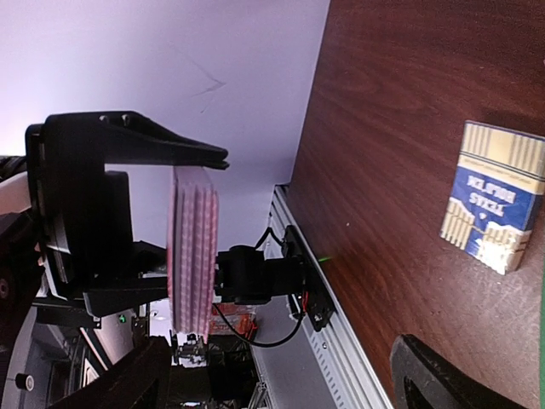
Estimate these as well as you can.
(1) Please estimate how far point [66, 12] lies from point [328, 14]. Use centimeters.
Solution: roughly 43.5 centimeters
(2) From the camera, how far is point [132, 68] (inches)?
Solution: It's roughly 16.3 inches from the lens.
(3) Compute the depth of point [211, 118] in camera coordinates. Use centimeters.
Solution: About 50.4 centimeters.
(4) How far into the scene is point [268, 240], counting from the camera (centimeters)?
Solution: Somewhere near 66.7 centimeters.
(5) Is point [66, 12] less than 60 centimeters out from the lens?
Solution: yes
